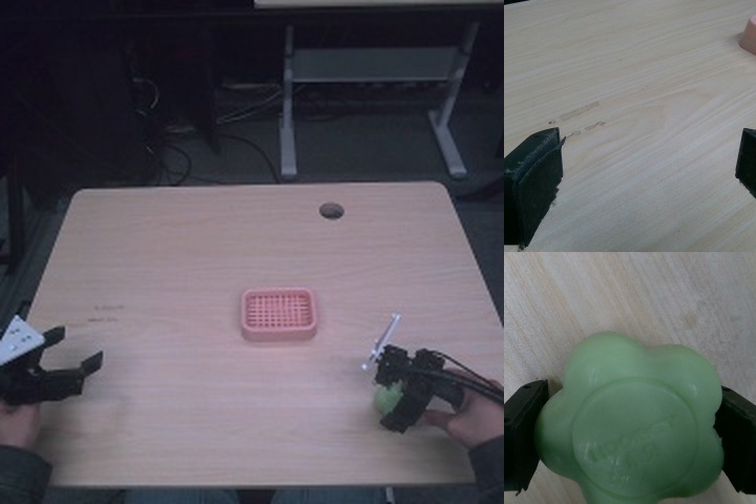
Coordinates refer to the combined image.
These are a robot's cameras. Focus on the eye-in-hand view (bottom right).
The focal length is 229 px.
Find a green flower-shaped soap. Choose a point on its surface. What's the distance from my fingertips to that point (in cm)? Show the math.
Where the fingertips would meet: at (617, 395), depth ≈ 11.2 cm
Green flower-shaped soap: at (632, 425), depth ≈ 5.8 cm
Ahead = object depth - fingertip depth = 5.8 - 11.2 = -5.4 cm
Right of the fingertips ≈ -0.1 cm
Down from the fingertips ≈ 0.4 cm
Distance = √(ahead² + right² + down²) = √((-5.4)² + (-0.1)² + 0.4²) = 5.4 cm
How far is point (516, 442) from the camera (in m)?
0.064
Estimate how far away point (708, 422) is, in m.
0.062
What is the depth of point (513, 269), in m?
0.092
